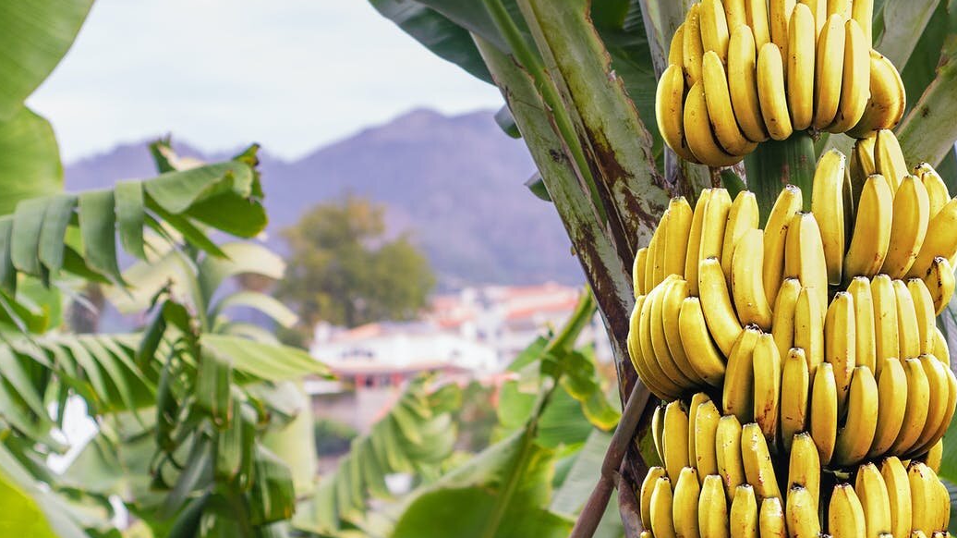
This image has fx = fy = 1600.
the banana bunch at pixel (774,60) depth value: 199 cm
